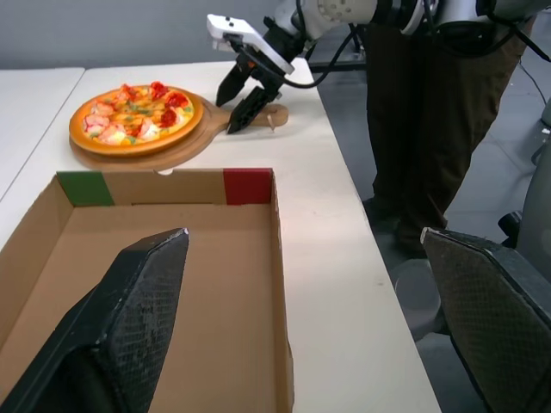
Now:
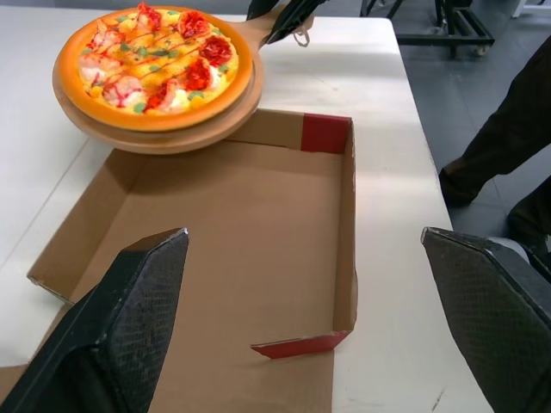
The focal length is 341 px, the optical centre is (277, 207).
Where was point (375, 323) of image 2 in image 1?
[319, 390]
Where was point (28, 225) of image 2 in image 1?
out of view
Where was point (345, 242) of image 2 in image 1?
[278, 306]
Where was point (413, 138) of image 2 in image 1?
[339, 178]
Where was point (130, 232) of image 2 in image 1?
[38, 328]
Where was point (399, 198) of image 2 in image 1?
[330, 244]
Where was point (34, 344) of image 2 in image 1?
out of view
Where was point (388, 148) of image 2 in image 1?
[315, 191]
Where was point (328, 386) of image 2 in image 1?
out of view
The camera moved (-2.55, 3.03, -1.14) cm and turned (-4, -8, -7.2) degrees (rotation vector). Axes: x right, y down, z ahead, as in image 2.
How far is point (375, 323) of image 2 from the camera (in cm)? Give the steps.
Same point in image 1: (319, 390)
Lens distortion: small
With the camera's turn undone = (319, 390) rotated by (4, 8, 7.2) degrees = (344, 371)
Parallax in y = 371 - 323 = 48 px
Pixels from centre = 371 - 207 = 164 px
Depth = (focal length × move down - pixels from centre × move ahead) / parallax = (341 × 3.03 - 164 × (-1.14)) / 48 = (1033.23 - (-186.96)) / 48 = 1220.19 / 48 = 25.4 cm
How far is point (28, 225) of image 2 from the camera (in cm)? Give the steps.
Same point in image 1: out of view, so can't triangulate
Depth ≈ 30.6 cm
